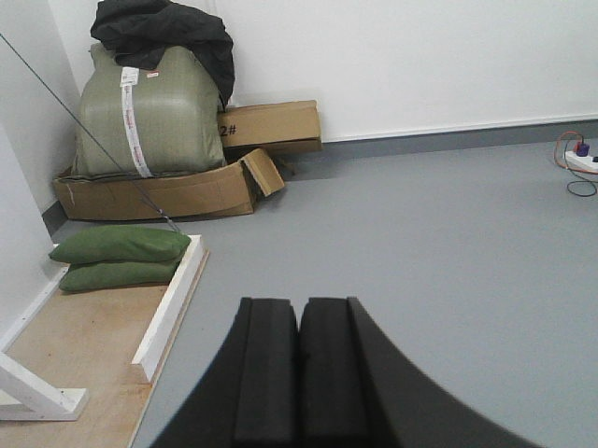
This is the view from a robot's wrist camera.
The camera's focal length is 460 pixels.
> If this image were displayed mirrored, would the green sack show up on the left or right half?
right
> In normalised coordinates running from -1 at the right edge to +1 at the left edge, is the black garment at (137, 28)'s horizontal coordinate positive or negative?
positive
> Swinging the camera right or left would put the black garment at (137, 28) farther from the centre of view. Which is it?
right
